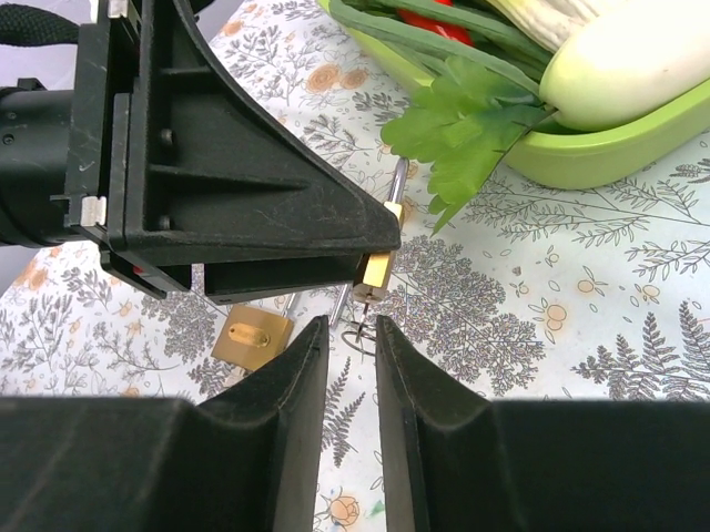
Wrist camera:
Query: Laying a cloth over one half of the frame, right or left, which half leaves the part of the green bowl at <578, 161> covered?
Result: Right
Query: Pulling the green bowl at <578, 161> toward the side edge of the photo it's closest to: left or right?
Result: Right
